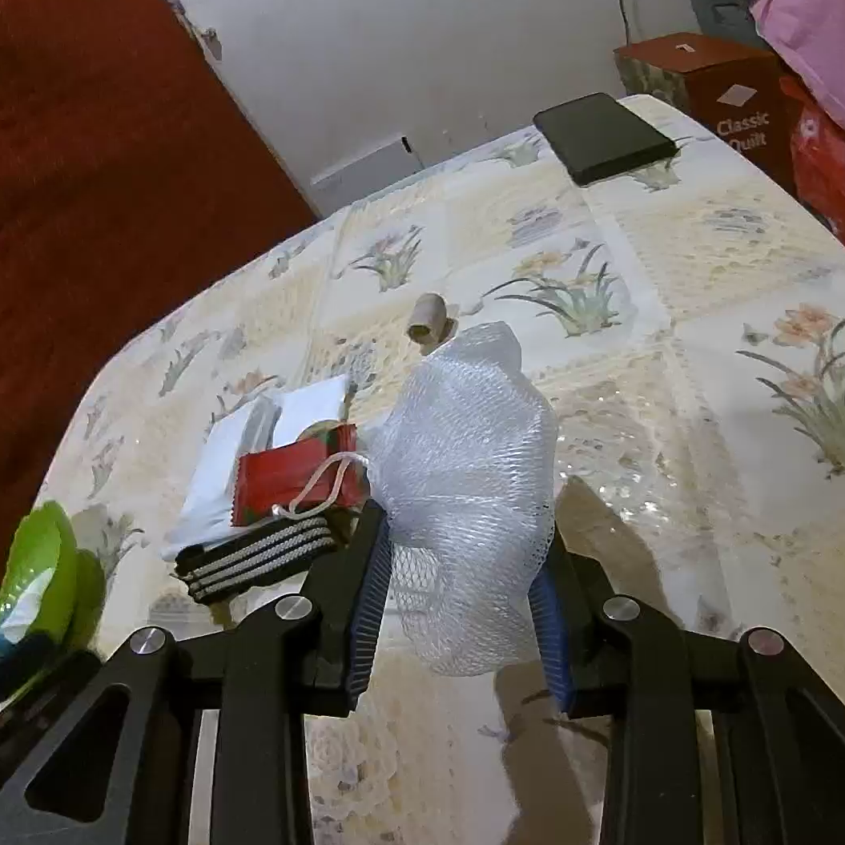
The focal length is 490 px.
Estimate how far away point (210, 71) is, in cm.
130.0
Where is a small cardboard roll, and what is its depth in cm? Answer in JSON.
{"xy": [428, 321], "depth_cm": 25.0}
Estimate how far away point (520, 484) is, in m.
0.109
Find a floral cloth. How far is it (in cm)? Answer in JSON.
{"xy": [770, 451], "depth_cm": 14.4}
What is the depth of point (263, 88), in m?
1.426
